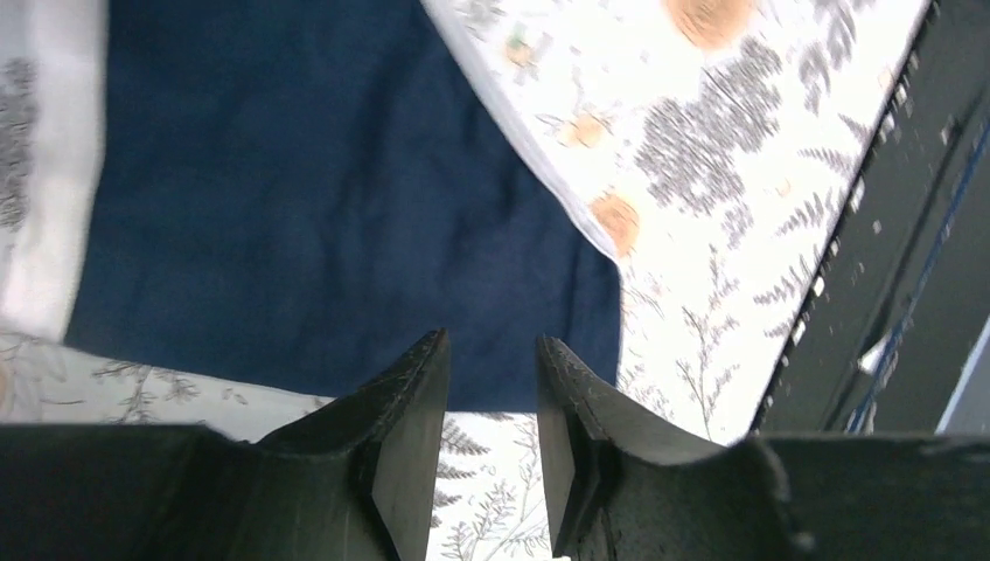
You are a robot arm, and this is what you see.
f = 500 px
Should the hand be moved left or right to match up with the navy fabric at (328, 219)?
left
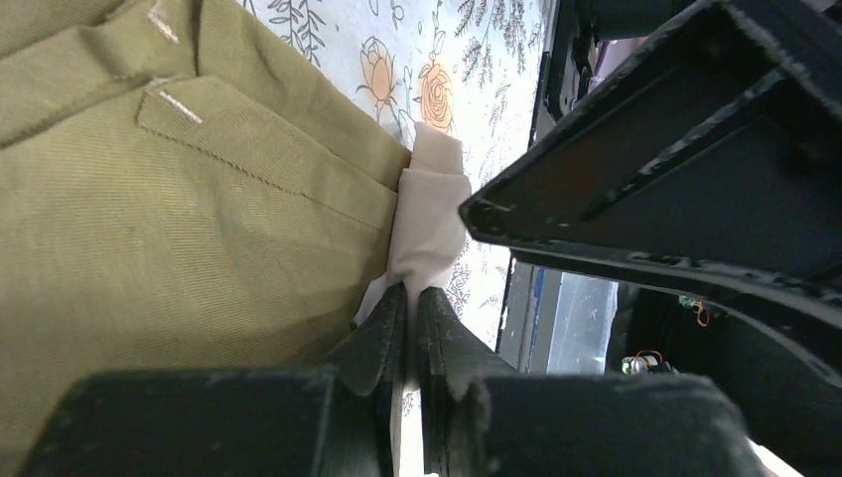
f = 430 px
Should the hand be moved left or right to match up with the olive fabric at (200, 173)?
left
